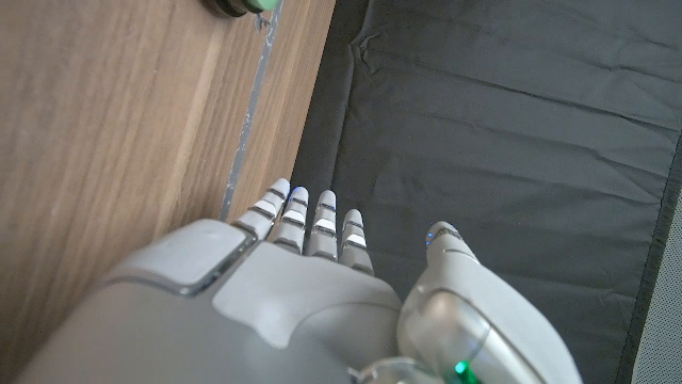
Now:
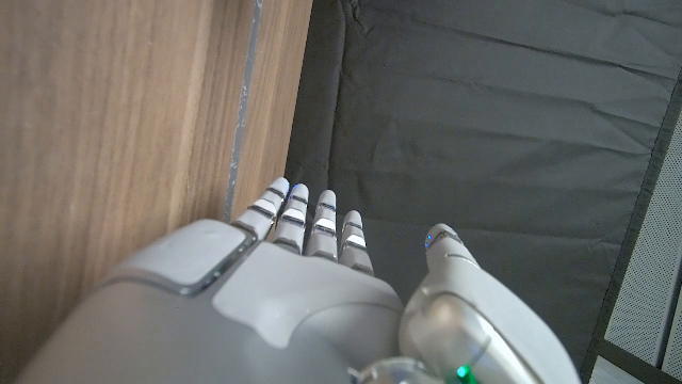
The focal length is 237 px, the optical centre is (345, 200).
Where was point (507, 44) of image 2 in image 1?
[508, 90]
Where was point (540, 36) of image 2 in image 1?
[540, 85]
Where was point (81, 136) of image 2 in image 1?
[74, 146]
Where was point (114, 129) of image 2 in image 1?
[109, 143]
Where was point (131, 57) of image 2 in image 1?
[135, 81]
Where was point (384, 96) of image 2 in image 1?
[387, 131]
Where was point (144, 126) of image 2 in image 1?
[139, 142]
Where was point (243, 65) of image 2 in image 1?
[248, 95]
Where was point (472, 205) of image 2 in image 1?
[474, 243]
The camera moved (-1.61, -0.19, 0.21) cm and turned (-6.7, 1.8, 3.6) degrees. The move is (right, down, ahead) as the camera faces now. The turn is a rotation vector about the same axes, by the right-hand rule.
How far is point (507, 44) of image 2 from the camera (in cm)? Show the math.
In image 1: (508, 90)
Lens distortion: small, but non-square pixels can throw off triangulation
Depth ~ 49.8 cm
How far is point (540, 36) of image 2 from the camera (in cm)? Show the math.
In image 1: (540, 85)
Lens distortion: small, but non-square pixels can throw off triangulation
Depth ~ 50.1 cm
